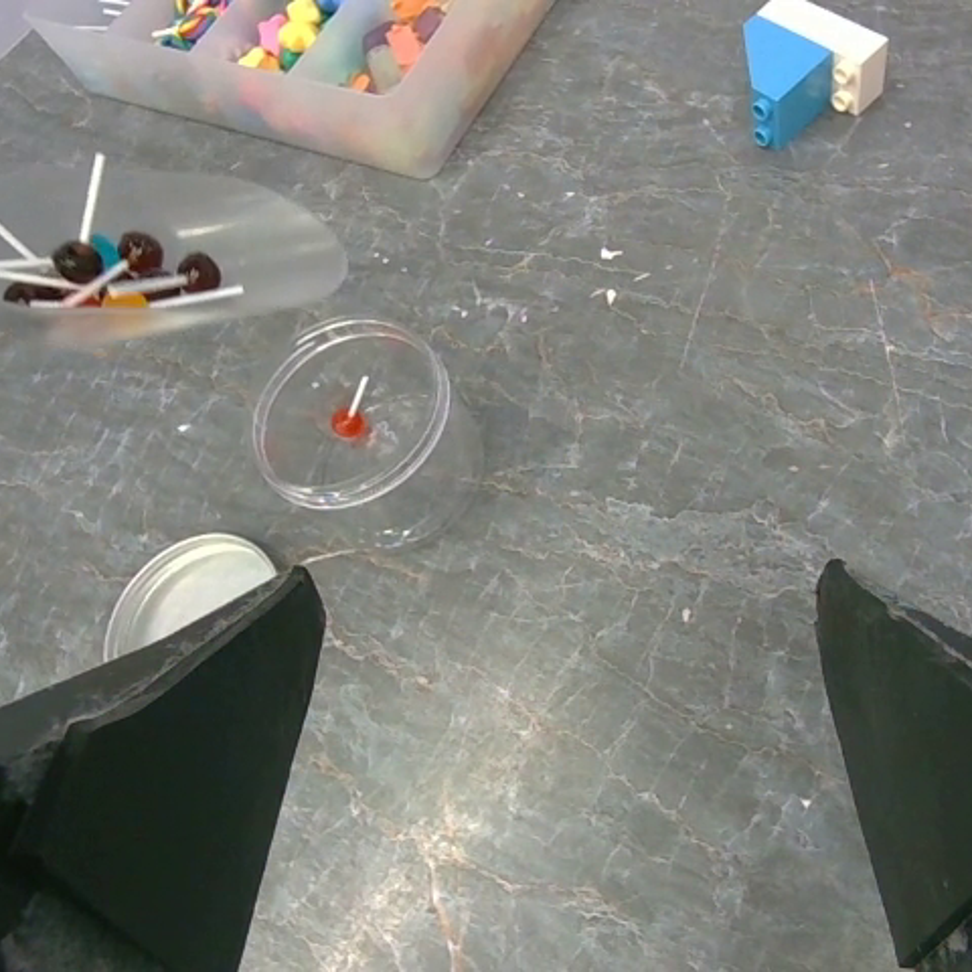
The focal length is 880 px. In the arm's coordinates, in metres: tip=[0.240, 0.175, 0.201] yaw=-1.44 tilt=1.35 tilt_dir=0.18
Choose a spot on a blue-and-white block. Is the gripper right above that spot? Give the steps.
Blue-and-white block: at (784, 59)
Spot straight below the gripper: (681, 765)
Error right in the picture ≈ 0.068 m
Error up in the picture ≈ 0.309 m
Picture right, in the arm's axes = (cos(yaw), sin(yaw)) = (cos(-1.44), sin(-1.44)) = (0.130, -0.991)
Picture up, in the arm's axes = (-sin(yaw), cos(yaw)) = (0.991, 0.130)
Move = error right × picture right + error up × picture up = 0.068 × (0.130, -0.991) + 0.309 × (0.991, 0.130) = (0.315, -0.027) m
Goal = tip + move = (0.240, 0.175) + (0.315, -0.027) = (0.555, 0.148) m
Distance to move = √(0.315² + (-0.027)²) = 0.316 m
Lined up (within 0.02 m)? 0.316 ≥ 0.02, so no
